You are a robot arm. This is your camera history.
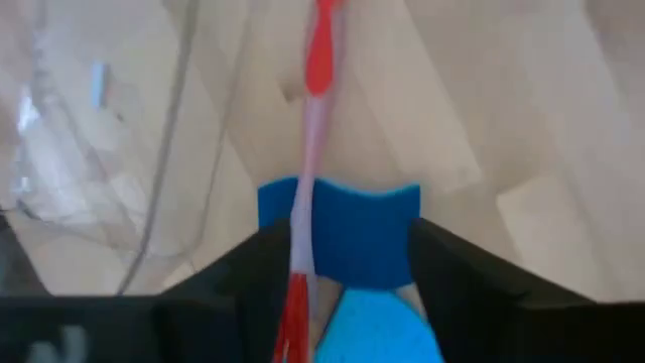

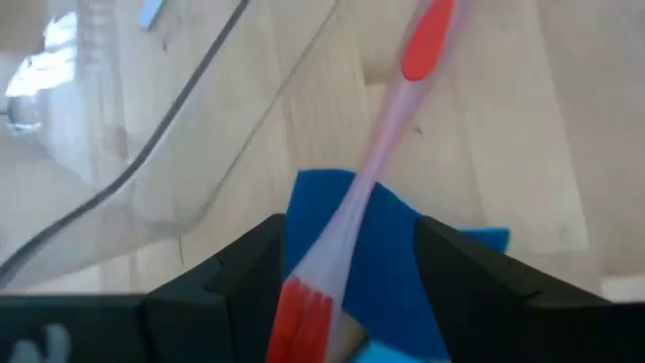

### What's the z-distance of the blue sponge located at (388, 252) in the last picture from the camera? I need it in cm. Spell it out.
sixteen centimetres

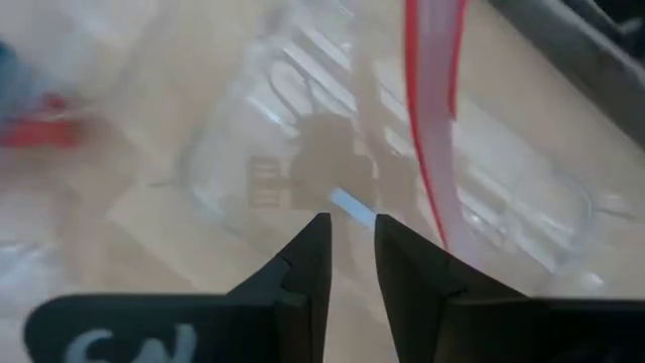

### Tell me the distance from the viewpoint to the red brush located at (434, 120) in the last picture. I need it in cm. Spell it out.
twenty centimetres

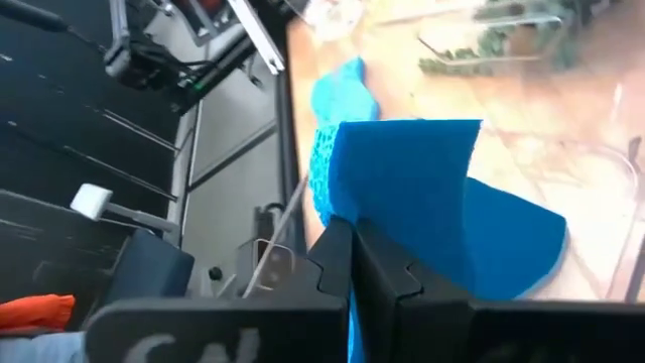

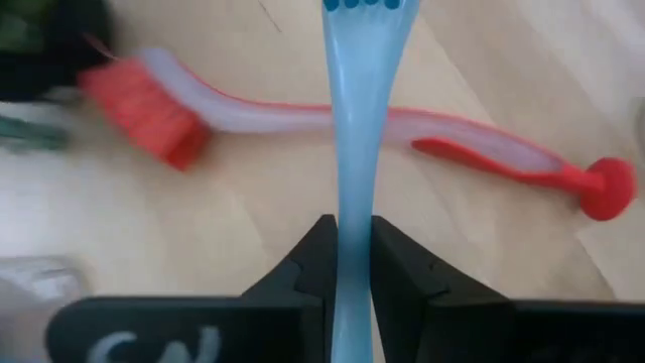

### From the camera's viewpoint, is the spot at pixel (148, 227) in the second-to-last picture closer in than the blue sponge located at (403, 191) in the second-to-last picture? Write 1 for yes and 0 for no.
0

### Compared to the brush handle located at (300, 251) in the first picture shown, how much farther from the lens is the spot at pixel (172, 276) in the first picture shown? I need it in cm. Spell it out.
three centimetres

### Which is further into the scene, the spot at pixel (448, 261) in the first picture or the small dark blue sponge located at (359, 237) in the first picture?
the small dark blue sponge located at (359, 237) in the first picture

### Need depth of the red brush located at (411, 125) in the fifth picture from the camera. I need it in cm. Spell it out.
seventeen centimetres

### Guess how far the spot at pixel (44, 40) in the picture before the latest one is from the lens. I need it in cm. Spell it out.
two hundred nine centimetres

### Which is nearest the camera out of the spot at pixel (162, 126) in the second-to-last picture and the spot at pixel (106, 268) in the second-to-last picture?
the spot at pixel (106, 268) in the second-to-last picture

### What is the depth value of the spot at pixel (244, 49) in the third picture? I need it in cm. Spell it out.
twenty centimetres

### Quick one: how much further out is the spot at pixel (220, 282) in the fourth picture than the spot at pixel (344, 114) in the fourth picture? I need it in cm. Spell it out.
one hundred thirty-six centimetres

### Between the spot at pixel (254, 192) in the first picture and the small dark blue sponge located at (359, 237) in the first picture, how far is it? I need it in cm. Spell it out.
eight centimetres

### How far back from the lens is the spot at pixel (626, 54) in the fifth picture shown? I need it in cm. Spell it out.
eighteen centimetres

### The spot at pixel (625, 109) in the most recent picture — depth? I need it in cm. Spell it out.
seventeen centimetres

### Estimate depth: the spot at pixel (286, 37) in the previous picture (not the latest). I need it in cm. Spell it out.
fifty-five centimetres

